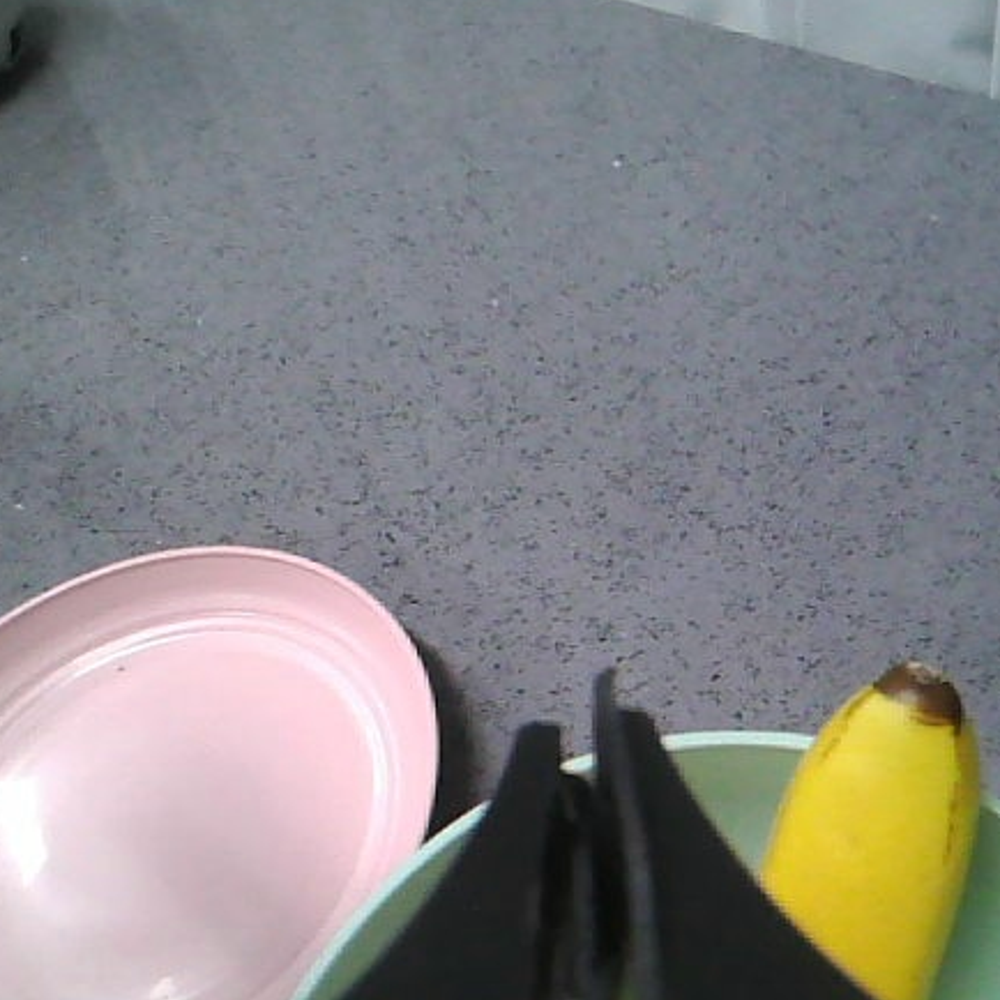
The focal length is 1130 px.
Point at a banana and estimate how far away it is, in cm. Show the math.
Position in the image: (862, 867)
Opposite edges: (781, 800), (968, 859)
Apparent size = √((968 - 781)² + (859 - 800)²) = 196 px
Real size ≈ 3.8 cm
Depth = focal length × real size / apparent size = 1130 × 3.8 / 196 = 21.9 cm
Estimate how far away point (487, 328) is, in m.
0.526
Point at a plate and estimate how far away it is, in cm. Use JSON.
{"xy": [167, 770], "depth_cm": 38.2}
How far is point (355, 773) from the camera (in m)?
0.366
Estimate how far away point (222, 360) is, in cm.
53.5
